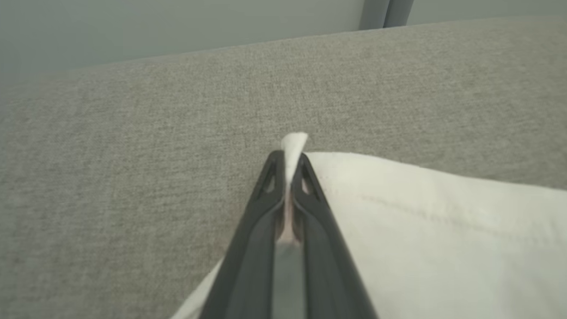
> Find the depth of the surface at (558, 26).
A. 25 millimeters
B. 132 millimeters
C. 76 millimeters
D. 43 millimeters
B.
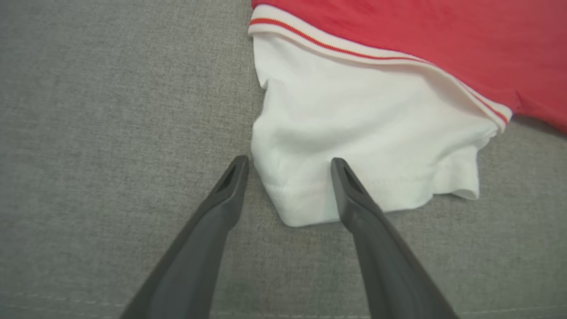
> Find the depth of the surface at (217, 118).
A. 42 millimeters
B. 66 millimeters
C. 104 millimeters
C.
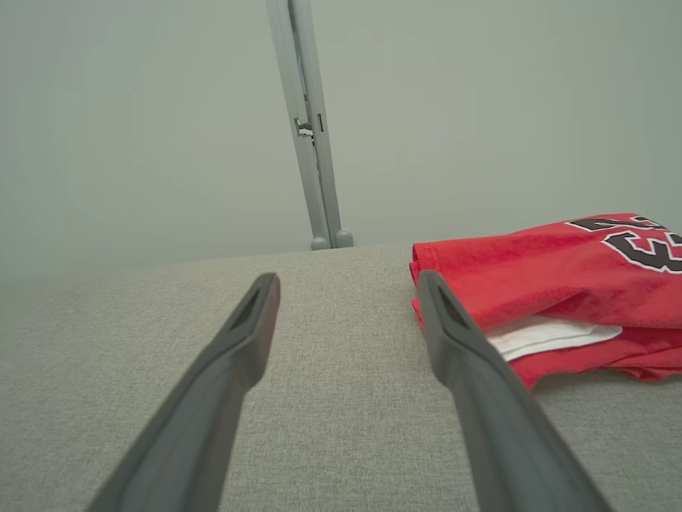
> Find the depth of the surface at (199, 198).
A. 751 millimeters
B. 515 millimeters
A.
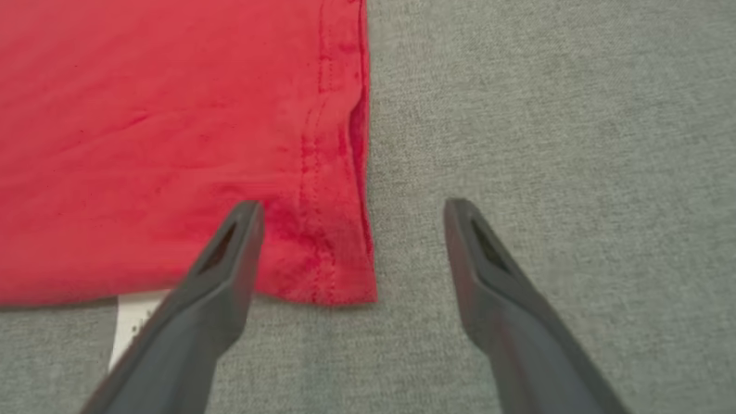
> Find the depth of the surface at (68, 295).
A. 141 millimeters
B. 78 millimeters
A.
